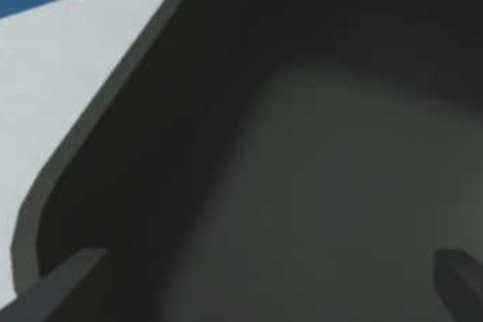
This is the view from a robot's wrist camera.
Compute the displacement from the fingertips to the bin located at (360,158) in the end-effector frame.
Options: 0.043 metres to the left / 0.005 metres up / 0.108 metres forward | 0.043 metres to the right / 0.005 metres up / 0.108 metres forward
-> 0.043 metres to the right / 0.005 metres up / 0.108 metres forward
